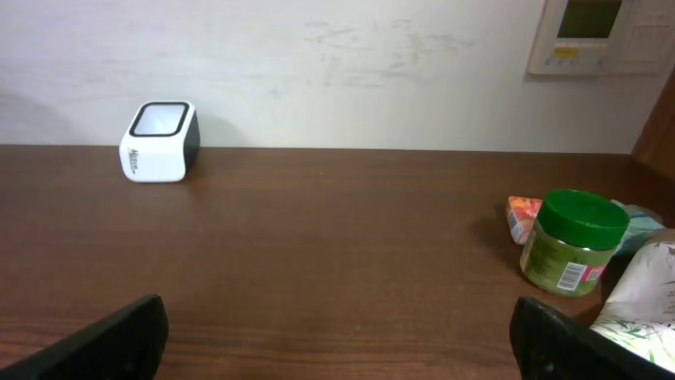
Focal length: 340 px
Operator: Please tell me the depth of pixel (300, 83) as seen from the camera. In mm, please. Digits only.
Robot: 585
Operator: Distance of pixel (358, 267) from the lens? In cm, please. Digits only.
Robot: 36.4
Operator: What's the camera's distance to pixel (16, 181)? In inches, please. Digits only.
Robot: 20.2
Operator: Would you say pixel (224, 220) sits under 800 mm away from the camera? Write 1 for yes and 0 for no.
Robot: 1
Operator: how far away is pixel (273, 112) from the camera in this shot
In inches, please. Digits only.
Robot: 23.9
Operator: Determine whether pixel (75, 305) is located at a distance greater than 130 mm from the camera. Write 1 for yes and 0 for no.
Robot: 1
